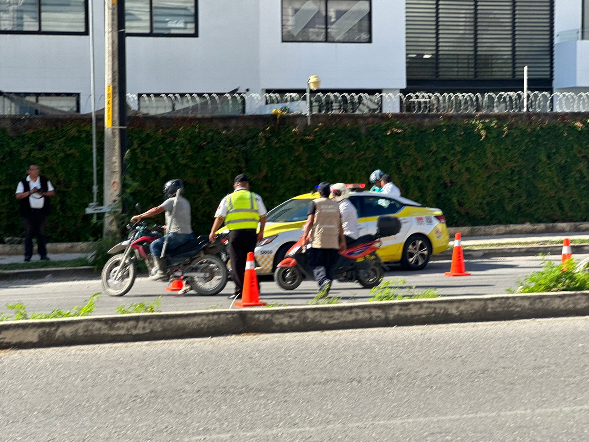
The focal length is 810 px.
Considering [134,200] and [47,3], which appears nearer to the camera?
[134,200]

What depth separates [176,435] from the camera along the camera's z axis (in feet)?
19.0

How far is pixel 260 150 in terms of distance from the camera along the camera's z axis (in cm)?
1921

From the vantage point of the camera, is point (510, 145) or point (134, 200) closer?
point (134, 200)

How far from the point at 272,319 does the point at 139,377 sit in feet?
6.82

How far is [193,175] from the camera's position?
18.9 metres

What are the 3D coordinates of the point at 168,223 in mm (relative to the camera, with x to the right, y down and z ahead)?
(-1901, 45, 12239)

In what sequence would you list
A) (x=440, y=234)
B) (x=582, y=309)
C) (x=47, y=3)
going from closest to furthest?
(x=582, y=309), (x=440, y=234), (x=47, y=3)

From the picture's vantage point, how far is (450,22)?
28157 mm

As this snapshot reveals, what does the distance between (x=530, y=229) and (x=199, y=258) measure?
38.2 feet

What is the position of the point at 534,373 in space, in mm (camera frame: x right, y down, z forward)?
(2137, 1357, 7243)

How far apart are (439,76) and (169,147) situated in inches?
508

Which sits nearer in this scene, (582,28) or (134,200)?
(134,200)

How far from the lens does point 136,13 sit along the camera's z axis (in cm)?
2539

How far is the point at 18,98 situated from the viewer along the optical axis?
2182 centimetres

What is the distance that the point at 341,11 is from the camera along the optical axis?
2670 cm

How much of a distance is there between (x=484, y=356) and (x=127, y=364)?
3.42m

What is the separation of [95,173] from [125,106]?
190 cm

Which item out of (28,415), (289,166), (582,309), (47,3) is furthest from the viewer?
(47,3)

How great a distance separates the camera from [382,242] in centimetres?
1454

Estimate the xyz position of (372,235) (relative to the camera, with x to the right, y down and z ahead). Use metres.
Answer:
(1.22, 0.23, 12.70)

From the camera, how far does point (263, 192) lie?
19355mm

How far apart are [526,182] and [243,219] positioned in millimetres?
12026
